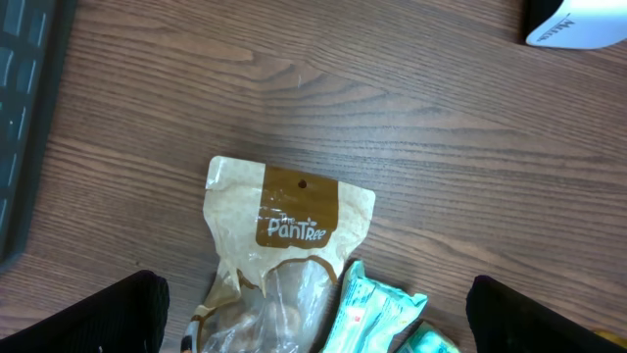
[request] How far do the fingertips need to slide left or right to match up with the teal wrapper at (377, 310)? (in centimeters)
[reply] 5.6 cm to the right
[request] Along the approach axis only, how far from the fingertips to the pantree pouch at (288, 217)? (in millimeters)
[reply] 143 mm
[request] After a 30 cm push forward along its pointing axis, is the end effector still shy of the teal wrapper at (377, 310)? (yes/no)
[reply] no
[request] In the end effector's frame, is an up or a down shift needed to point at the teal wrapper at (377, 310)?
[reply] down
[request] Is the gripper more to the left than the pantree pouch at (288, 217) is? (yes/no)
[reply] no
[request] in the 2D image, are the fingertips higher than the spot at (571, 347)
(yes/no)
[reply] yes
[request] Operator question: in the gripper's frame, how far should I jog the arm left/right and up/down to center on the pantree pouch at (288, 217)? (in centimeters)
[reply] 2.0 cm to the left, then 6.8 cm down
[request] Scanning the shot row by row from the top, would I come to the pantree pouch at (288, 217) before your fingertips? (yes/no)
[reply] yes
